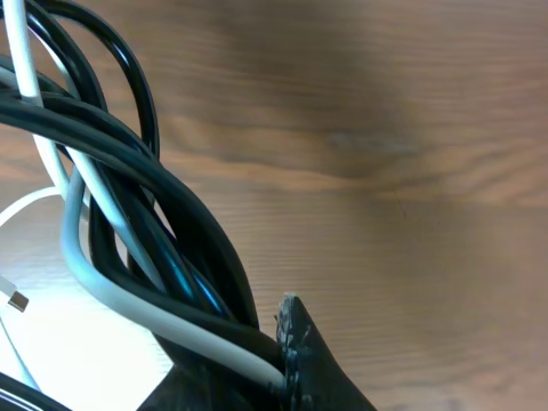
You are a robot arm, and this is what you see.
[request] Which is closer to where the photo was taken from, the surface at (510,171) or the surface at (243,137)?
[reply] Comparing how far the surface at (510,171) and the surface at (243,137) are from the camera, the nearer is the surface at (243,137).
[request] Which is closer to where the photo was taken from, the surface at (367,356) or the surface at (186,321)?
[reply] Comparing how far the surface at (367,356) and the surface at (186,321) are from the camera, the nearer is the surface at (186,321).
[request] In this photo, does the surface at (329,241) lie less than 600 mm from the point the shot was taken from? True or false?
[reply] true
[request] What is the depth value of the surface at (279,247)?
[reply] The surface at (279,247) sits 289 mm from the camera.
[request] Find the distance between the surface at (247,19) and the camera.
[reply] The distance from the camera to the surface at (247,19) is 272 mm.
